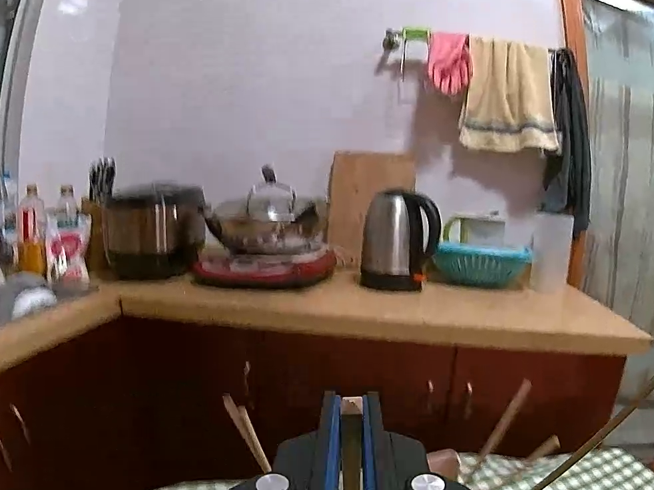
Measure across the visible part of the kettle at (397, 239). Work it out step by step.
True span ≈ 17.4 cm
Edges: (363, 236), (437, 244)
Apparent span = √((437 - 363)² + (244 - 236)²) = 74 px
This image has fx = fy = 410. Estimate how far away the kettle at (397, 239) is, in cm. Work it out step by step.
Depth = focal length × true span / apparent span = 410 × 17.4 / 74 = 96.4 cm
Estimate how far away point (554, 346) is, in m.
0.69
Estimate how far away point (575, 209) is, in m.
1.06
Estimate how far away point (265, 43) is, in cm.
117.4
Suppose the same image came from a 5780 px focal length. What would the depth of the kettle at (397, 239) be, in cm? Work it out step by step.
Depth = focal length × true span / apparent span = 5780 × 17.4 / 74 = 1359.1 cm
